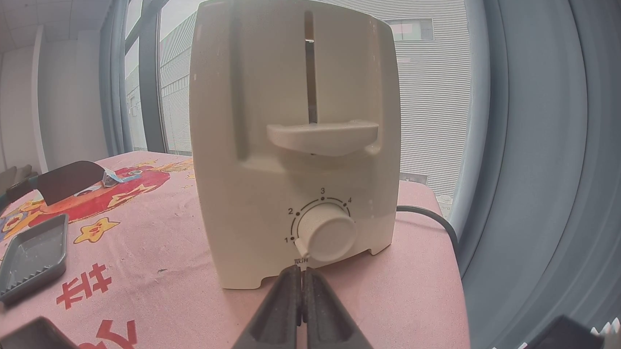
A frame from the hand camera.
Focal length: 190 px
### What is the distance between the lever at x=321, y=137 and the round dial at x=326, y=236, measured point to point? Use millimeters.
49 mm

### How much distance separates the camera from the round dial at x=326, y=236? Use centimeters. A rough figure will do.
9 cm

